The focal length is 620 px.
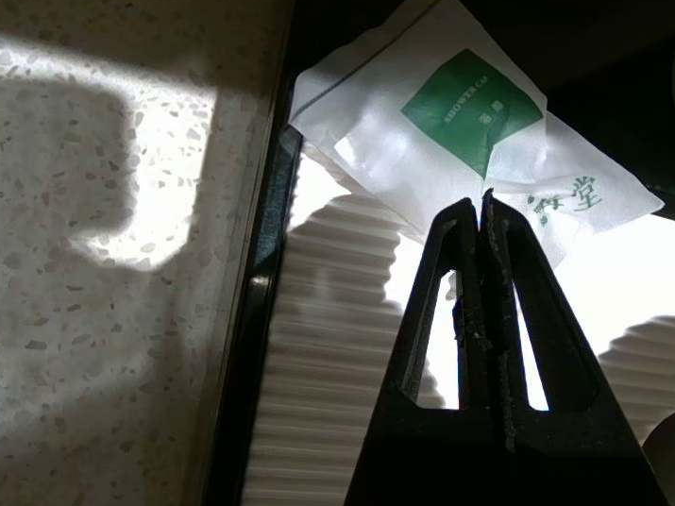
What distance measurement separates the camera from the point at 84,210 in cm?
23.1

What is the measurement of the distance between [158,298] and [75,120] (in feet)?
0.234

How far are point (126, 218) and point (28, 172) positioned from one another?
35mm

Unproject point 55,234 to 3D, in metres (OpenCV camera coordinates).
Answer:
(-0.096, -0.007, 0.228)

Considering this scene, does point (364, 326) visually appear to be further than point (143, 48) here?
No

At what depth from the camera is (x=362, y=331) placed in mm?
196

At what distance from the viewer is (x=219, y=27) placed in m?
0.251

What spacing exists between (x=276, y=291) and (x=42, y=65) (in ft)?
0.408

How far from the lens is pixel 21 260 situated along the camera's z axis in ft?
0.737

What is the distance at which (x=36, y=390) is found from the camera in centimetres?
21.7

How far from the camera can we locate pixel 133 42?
0.244m

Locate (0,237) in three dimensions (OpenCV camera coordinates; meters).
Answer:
(-0.112, -0.005, 0.224)

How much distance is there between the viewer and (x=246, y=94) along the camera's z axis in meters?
0.248

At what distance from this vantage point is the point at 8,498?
0.210 m

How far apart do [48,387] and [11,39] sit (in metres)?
0.123

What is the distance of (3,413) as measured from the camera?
0.702 ft

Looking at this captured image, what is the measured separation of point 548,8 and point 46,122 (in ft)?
0.634

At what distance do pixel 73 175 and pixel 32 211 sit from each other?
0.018 meters

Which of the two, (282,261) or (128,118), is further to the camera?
(128,118)

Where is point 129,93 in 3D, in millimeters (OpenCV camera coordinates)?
(-76, -59, 241)
